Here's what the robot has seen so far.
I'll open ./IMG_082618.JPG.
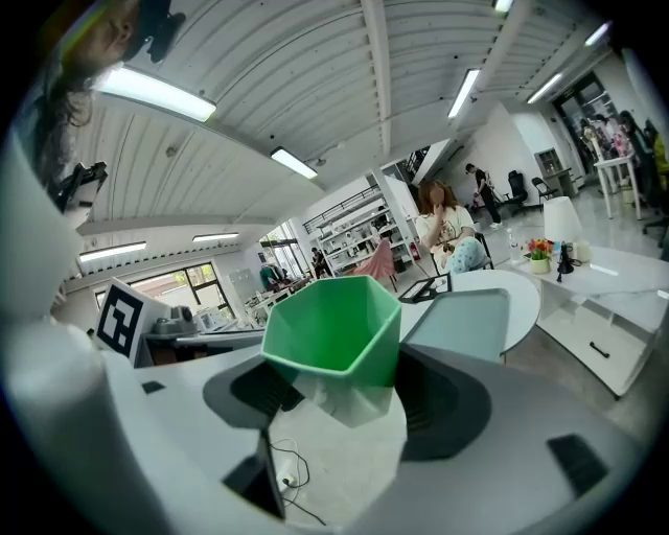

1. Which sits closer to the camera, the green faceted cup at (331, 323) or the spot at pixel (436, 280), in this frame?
green faceted cup at (331, 323)
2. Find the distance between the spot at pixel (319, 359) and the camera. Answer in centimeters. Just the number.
10
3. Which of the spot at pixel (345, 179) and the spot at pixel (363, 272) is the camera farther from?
spot at pixel (345, 179)
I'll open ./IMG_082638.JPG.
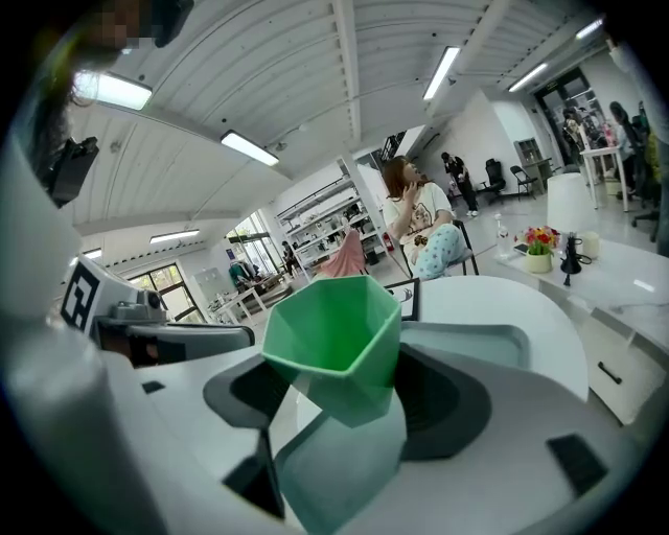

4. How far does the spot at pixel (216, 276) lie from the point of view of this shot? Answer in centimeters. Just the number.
415
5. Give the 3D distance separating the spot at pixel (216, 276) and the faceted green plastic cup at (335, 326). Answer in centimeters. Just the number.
551
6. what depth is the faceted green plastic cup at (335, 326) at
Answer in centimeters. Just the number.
10
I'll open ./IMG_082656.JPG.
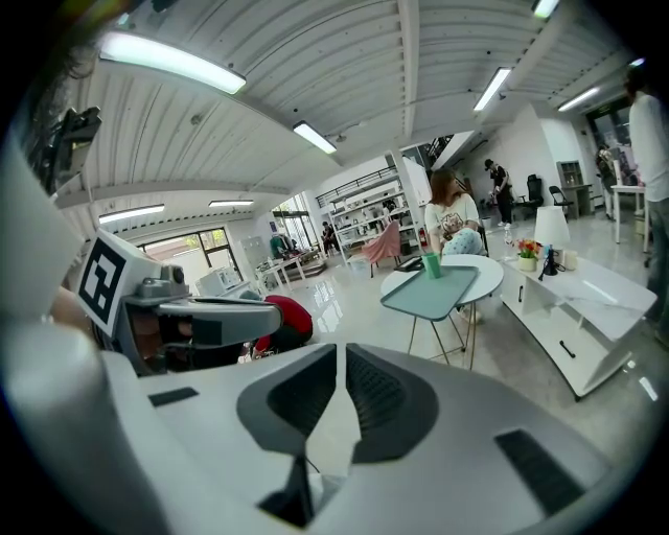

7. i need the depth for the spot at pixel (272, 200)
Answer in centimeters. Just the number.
478
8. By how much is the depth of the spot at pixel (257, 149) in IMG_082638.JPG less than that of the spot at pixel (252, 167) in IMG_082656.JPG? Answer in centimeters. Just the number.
96
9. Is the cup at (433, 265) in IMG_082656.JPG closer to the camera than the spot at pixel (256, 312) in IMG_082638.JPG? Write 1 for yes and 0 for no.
1
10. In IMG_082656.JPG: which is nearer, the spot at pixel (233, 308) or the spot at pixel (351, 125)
spot at pixel (233, 308)
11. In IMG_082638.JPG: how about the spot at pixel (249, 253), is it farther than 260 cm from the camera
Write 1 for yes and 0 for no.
1
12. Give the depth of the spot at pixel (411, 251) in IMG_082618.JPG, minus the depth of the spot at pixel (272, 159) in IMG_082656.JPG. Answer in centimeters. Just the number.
81
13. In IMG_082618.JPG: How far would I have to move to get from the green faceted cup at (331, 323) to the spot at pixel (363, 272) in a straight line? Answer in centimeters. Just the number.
248
